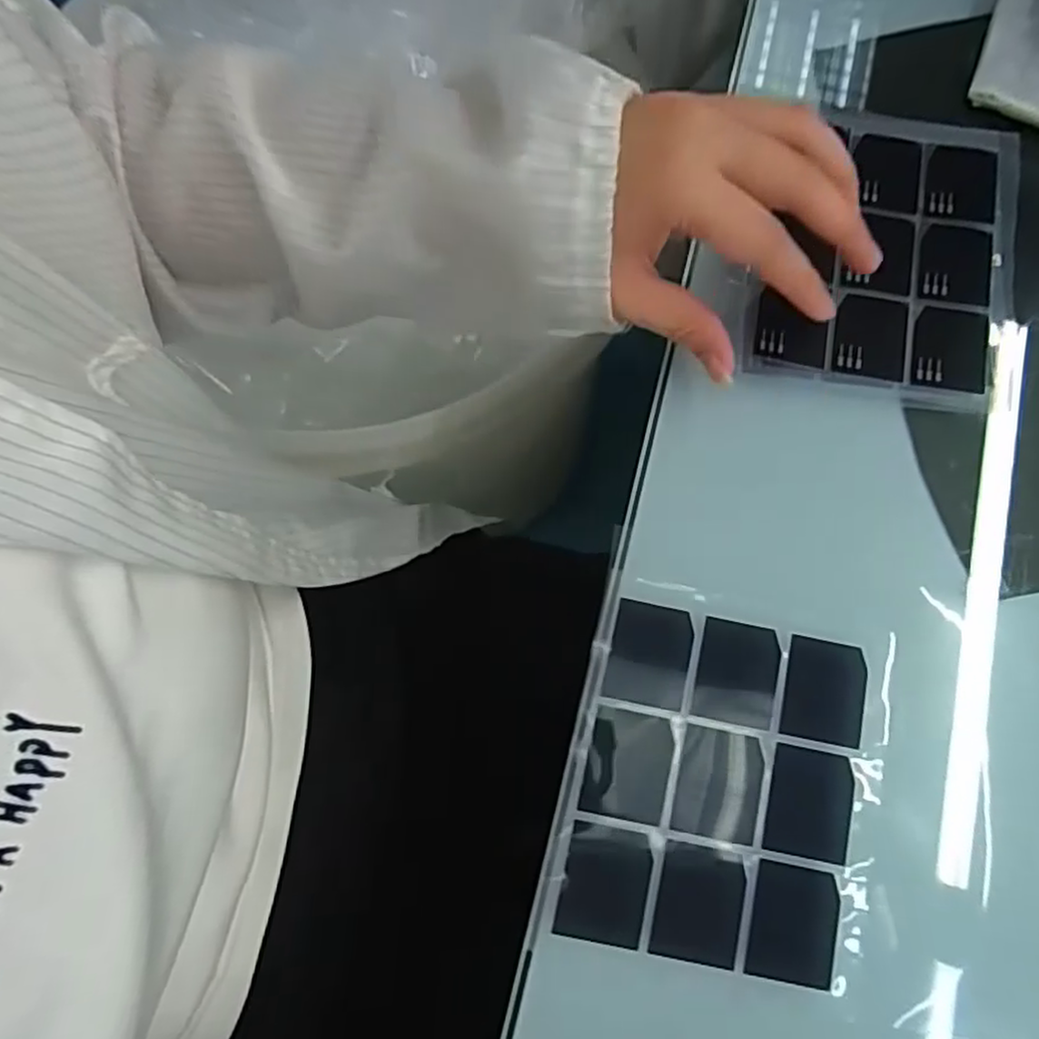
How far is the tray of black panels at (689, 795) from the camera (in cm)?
26.3
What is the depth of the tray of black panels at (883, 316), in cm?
30.8
